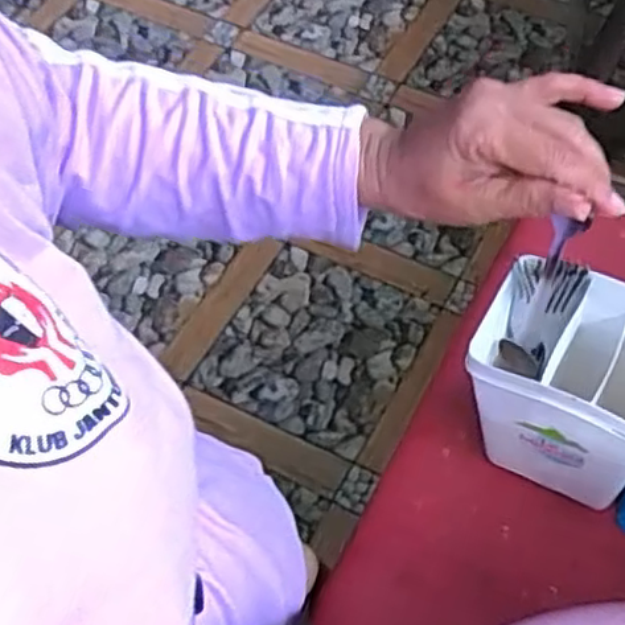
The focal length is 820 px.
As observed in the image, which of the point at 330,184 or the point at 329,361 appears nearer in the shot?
the point at 330,184

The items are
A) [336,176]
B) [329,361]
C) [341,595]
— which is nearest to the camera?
[336,176]

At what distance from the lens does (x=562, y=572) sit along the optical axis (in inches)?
21.90

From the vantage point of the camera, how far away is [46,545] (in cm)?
23.7

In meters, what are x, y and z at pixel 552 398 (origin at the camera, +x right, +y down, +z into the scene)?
(0.136, 0.049, 0.451)

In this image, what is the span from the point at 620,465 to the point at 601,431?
46 mm

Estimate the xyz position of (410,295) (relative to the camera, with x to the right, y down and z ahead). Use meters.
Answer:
(0.179, -0.031, 1.480)

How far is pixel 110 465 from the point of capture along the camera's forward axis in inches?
9.88

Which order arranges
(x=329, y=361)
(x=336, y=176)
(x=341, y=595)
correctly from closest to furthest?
(x=336, y=176) → (x=341, y=595) → (x=329, y=361)

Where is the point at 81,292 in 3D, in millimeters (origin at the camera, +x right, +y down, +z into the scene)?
(-73, -6, 285)

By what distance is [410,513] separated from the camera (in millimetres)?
586

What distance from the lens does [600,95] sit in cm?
36.9

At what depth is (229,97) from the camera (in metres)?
0.407

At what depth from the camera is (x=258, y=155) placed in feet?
1.316

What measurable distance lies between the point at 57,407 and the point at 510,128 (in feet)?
0.688

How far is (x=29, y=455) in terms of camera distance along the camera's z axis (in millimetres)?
235

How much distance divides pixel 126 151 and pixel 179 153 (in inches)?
0.98

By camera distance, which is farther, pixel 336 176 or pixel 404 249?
pixel 404 249

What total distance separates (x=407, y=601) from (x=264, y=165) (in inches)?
12.80

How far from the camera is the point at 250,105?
0.404 meters

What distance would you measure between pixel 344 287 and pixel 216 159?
3.673 feet

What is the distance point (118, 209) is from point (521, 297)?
0.783 feet
